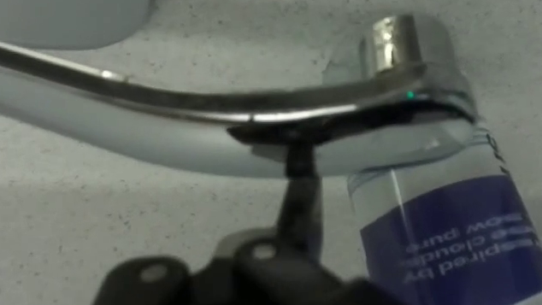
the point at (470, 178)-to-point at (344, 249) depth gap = 128 millimetres
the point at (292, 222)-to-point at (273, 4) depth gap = 156 millimetres
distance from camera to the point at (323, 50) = 313 millimetres
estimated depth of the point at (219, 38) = 298 millimetres
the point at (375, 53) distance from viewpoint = 300 millimetres
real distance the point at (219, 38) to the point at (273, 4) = 31 millimetres
